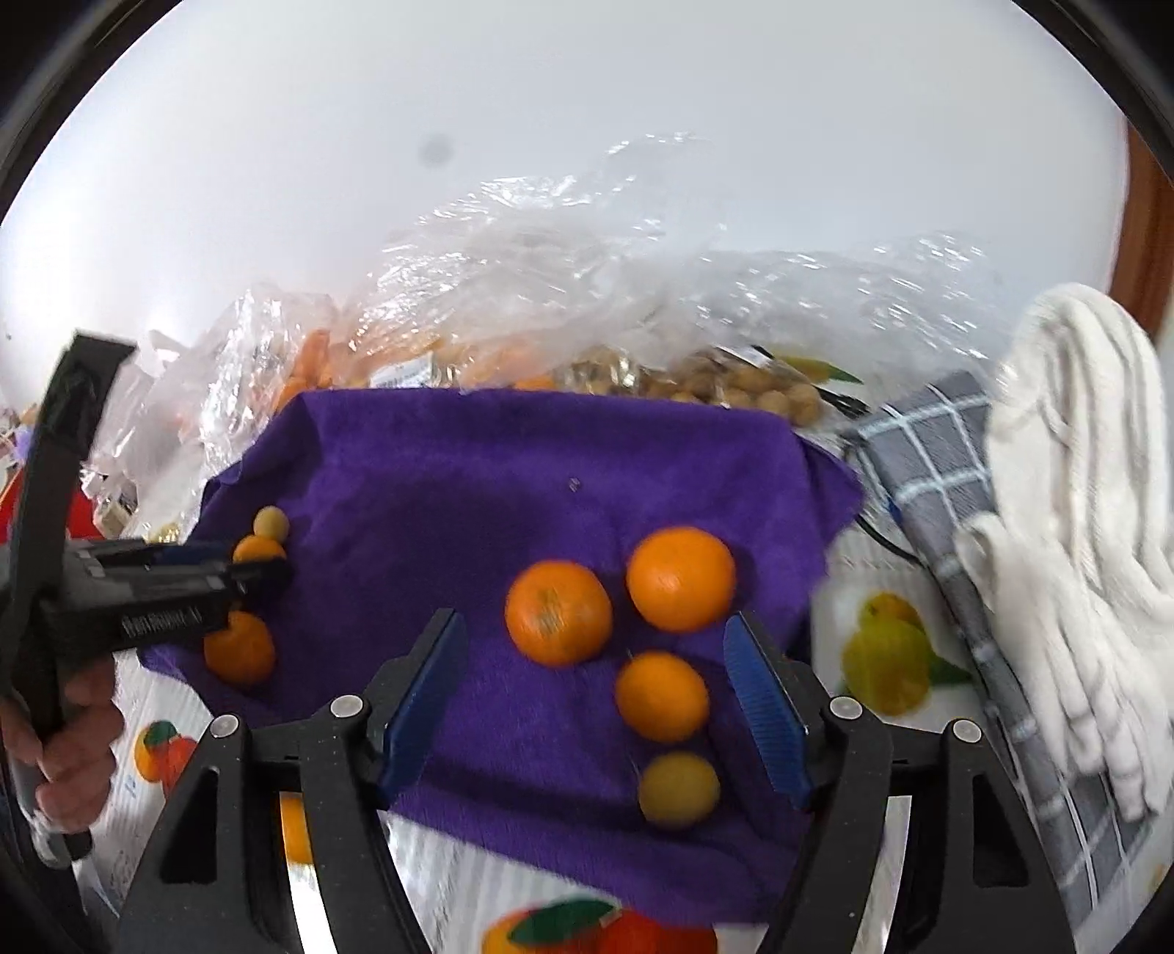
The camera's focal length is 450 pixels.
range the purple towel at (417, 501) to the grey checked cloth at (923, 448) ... 278 mm
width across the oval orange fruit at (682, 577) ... 42 mm
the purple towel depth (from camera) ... 240 mm
